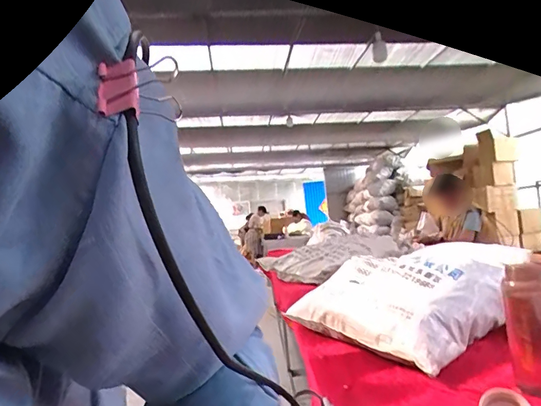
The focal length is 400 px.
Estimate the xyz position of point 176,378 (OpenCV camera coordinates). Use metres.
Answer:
(-0.050, 0.094, 0.216)

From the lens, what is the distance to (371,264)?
113.3 centimetres

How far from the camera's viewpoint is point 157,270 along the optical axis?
0.540 feet

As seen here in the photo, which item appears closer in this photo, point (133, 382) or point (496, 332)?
point (133, 382)

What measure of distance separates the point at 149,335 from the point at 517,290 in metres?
0.759

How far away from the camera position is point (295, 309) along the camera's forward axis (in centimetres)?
120.3

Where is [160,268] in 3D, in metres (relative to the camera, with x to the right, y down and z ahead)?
(-0.045, 0.027, 0.164)

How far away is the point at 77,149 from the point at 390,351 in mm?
880

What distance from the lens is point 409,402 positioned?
737 millimetres

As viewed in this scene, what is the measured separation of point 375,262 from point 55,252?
1.063 meters

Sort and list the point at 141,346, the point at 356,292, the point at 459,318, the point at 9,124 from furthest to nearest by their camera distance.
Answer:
1. the point at 356,292
2. the point at 459,318
3. the point at 141,346
4. the point at 9,124

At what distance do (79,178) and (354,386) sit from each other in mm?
837

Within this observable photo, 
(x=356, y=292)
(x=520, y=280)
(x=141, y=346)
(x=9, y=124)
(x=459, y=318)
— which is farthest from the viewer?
(x=356, y=292)

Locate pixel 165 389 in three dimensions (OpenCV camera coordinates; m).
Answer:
(-0.056, 0.099, 0.215)

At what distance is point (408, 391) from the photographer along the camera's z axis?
789 millimetres

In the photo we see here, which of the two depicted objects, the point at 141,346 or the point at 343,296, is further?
the point at 343,296

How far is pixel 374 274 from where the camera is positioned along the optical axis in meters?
1.073

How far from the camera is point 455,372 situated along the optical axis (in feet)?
2.805

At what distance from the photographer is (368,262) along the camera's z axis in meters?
1.157

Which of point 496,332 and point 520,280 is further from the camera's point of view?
point 496,332

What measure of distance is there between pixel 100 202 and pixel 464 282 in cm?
101.7

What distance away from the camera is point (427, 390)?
78.6 cm

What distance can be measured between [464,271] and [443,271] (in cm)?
5.0
